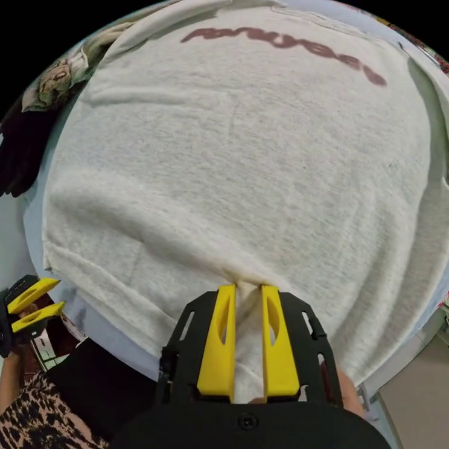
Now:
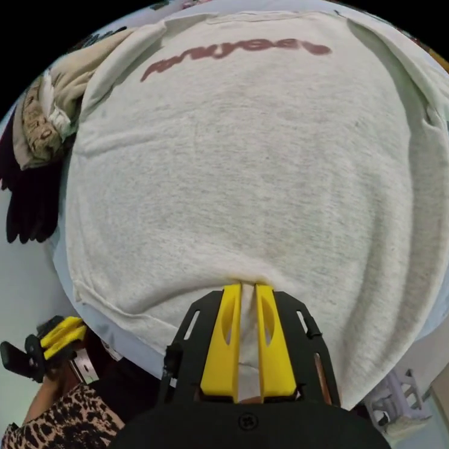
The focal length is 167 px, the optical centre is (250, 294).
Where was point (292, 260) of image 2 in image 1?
[302, 271]
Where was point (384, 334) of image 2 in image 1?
[368, 347]
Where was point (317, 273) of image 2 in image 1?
[321, 287]
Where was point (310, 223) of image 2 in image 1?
[327, 241]
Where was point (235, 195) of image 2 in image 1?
[263, 194]
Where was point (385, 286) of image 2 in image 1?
[375, 308]
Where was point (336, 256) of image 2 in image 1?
[341, 275]
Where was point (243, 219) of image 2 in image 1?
[265, 221]
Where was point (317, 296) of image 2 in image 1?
[317, 306]
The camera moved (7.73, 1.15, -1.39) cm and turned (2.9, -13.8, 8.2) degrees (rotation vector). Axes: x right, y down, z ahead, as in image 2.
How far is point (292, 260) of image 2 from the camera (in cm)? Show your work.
Match in image 1: (302, 271)
Lens distortion: small
Corrected for the turn = (302, 271) rotated by (-2.9, 13.8, -8.2) degrees = (346, 267)
Disparity in x = 346 - 292 = 54 px
Pixels from centre = 346 - 250 = 96 px
Depth = (focal length × move right - pixels from centre × move ahead) / disparity = (167 × 7.73 - 96 × (-1.39)) / 54 = (1290.91 - (-133.44)) / 54 = 1424.35 / 54 = 26.4 cm
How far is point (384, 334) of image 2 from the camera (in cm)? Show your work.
Match in image 1: (368, 347)
Lens distortion: too large to triangulate
Depth ≈ 20.0 cm
